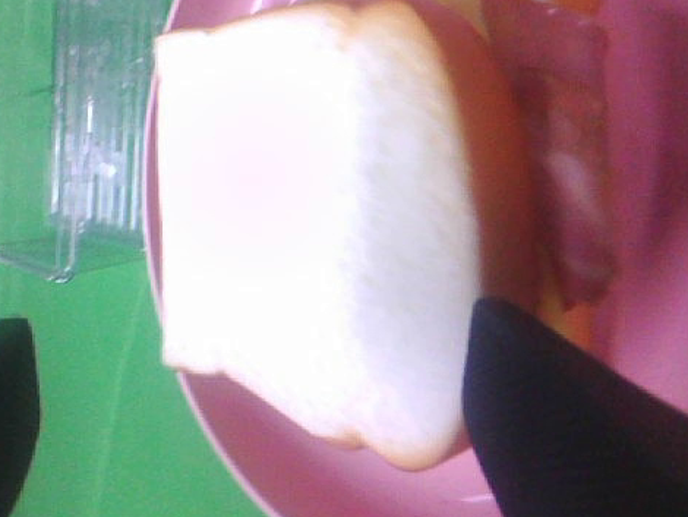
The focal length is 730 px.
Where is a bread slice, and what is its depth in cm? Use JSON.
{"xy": [344, 189], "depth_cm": 15.9}
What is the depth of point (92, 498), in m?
0.368
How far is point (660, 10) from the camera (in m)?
0.159
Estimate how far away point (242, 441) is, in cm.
24.2
